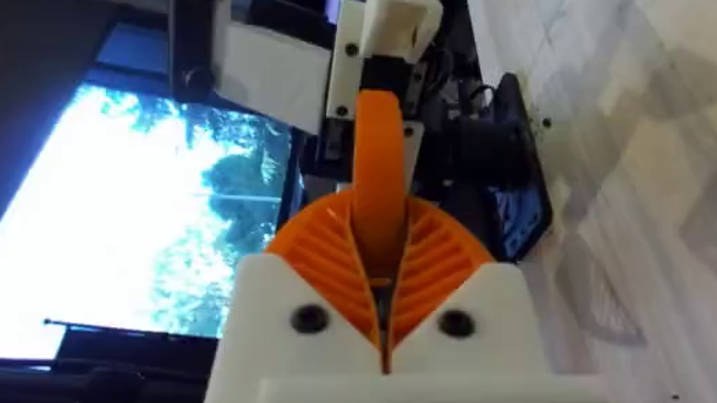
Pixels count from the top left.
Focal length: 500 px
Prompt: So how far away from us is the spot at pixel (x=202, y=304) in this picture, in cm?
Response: 255.0

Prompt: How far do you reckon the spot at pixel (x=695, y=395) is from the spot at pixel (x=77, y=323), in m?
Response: 2.393

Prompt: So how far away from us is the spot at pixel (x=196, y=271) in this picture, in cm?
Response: 264.5

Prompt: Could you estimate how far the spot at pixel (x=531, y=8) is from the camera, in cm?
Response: 51.0

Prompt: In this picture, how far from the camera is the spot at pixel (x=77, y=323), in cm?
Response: 217.5

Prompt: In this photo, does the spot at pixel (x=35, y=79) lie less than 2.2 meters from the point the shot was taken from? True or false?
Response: False.

